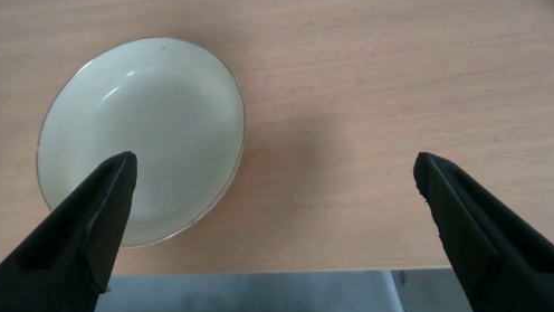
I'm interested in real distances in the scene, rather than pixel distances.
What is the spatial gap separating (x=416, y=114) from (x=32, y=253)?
0.719 feet

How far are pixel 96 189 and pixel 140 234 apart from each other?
13.5cm

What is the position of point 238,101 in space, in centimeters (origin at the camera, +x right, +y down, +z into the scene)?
(-2.5, -3.6, 24.0)

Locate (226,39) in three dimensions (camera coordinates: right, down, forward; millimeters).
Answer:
(-39, -89, 280)

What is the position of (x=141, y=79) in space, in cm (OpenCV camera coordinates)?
(-10.2, -5.7, 26.9)

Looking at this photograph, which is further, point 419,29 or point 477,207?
point 419,29

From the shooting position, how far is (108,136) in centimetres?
25.7

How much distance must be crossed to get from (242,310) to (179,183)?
778 mm

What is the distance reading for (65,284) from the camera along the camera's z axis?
70mm

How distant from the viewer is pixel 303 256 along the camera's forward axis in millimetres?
209

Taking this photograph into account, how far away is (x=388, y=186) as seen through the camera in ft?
0.72

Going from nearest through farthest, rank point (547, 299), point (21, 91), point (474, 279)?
point (547, 299)
point (474, 279)
point (21, 91)

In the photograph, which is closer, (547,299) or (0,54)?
(547,299)

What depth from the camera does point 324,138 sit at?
237 millimetres

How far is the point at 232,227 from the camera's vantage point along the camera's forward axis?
0.724 feet

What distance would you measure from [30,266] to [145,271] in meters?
0.15

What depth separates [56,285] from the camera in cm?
6.7

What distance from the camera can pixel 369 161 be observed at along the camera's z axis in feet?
0.75

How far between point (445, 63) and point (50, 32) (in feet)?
1.04

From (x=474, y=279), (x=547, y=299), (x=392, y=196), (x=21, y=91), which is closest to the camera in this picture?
(x=547, y=299)

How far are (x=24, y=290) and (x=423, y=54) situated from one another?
256mm

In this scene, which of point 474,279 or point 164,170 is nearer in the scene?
point 474,279

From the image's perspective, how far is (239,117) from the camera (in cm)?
24.2
